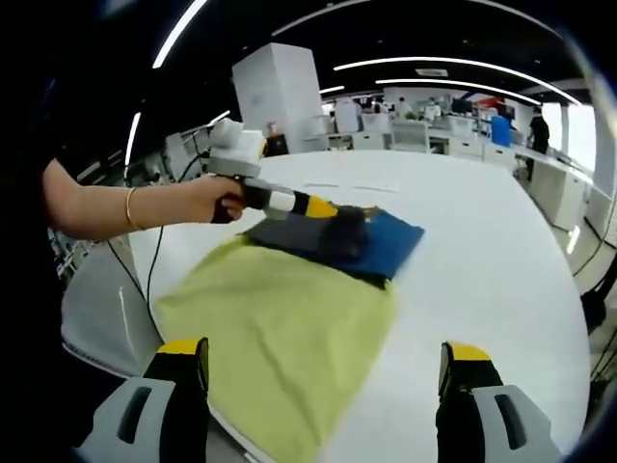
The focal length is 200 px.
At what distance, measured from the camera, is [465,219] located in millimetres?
338

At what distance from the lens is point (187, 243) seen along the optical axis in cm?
46.9

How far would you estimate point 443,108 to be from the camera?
13.810 ft

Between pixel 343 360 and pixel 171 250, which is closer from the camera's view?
pixel 343 360

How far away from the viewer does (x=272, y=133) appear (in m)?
2.601

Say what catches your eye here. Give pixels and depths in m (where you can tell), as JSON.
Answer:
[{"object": "yellow-green template", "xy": [280, 328], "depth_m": 0.222}, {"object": "shirt", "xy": [333, 234]}]

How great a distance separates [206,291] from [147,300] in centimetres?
16.9

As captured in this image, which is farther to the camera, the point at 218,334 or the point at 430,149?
the point at 430,149

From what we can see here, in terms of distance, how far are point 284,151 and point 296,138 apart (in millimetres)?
285

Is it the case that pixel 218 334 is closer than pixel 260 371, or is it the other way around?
pixel 260 371

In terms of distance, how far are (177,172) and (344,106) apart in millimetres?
4742

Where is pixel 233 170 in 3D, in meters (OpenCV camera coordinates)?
(-0.103, -0.092, 0.215)

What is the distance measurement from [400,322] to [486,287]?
5.34 inches

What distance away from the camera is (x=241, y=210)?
0.260 metres

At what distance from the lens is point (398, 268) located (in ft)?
0.843

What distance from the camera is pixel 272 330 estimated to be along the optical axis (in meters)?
0.221

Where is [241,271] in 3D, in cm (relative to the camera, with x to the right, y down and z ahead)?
(-13.3, 4.0, 32.5)

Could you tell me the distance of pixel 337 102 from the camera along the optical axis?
6.929 feet
